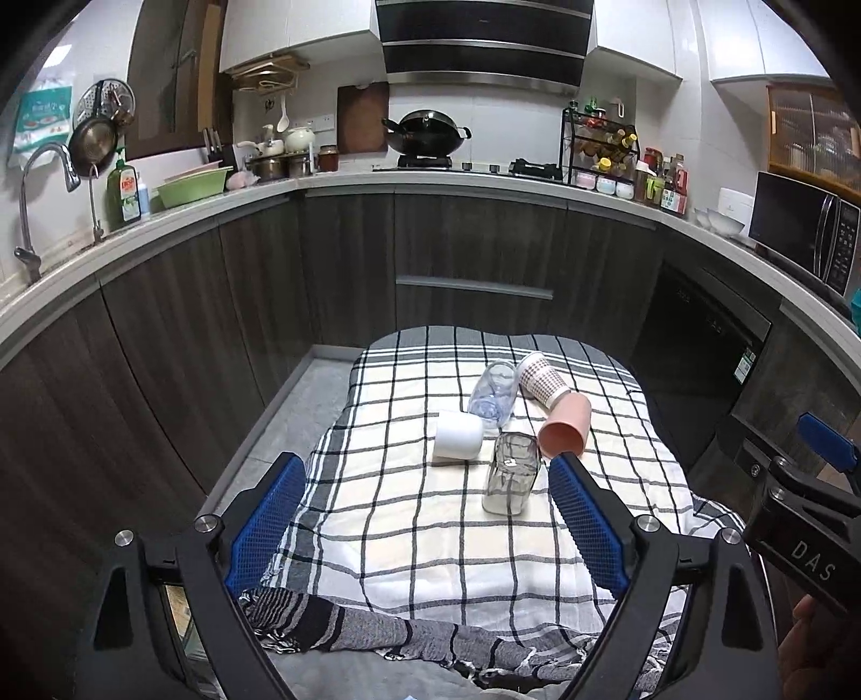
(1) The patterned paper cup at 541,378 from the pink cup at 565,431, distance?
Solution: 117 mm.
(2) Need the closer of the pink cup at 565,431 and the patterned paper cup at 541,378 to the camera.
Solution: The pink cup.
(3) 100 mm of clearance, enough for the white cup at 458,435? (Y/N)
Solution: Y.
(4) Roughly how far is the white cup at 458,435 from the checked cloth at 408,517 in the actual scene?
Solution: 125 mm.
